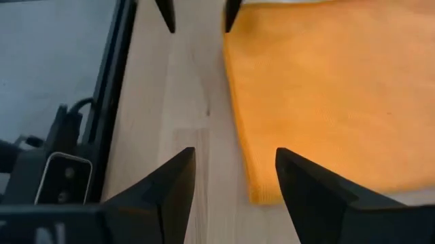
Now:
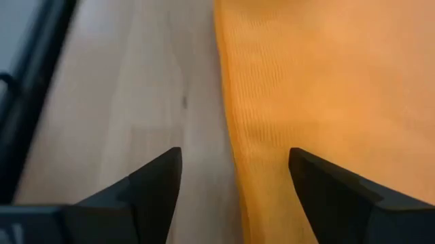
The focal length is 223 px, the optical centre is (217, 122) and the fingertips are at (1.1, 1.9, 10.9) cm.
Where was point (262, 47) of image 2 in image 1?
[256, 73]
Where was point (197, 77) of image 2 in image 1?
[214, 95]
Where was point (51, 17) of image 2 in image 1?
[114, 56]
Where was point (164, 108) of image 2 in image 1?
[195, 116]
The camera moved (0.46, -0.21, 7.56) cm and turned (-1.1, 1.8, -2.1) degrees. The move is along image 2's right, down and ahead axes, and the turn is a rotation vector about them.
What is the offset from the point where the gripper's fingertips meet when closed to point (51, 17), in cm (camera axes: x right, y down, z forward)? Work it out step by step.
Match in image 1: (114, 56)
Lens distortion: small
Corrected for the turn = (114, 56) rotated by (1.1, -1.8, 2.1) degrees = (107, 46)
Parallax in x = 107 - 51 = 56 px
Pixels from centre = 107 - 217 = -110 px
Depth = (focal length * move right - pixels from centre * move ahead) / parallax = (223 * 0.46 - (-110) * 7.56) / 56 = (102.58 - (-831.6)) / 56 = 934.18 / 56 = 16.7 cm
Right of the camera ≈ -12.6 cm
Down from the camera ≈ -8.0 cm
From the fingertips = (right, down, depth) - fingertips = (-12.6, -8.0, 16.7) - (1.1, 1.9, 10.9) = (-13.7, -9.9, 5.8) cm
Between the fingers? no
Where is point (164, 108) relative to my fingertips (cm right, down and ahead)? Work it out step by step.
Match in image 1: (195, 116)
Lens distortion: small
Corrected for the turn = (195, 116) rotated by (1.1, -1.8, 2.1) degrees = (188, 111)
Parallax in x = 188 - 164 = 24 px
Pixels from centre = 188 - 217 = -29 px
Depth = (focal length * move right - pixels from centre * move ahead) / parallax = (223 * 0.46 - (-29) * 7.56) / 24 = (102.58 - (-219.24)) / 24 = 321.82 / 24 = 13.4 cm
Right of the camera = (x - centre x) * depth / focal length = (164 - 217) * 13.4 / 223 = -3.2 cm
Down from the camera = (y - centre y) * depth / focal length = (108 - 122) * 13.4 / 223 = -0.8 cm
From the fingertips = (right, down, depth) - fingertips = (-3.2, -0.8, 13.4) - (1.1, 1.9, 10.9) = (-4.3, -2.7, 2.5) cm
Between the fingers? no
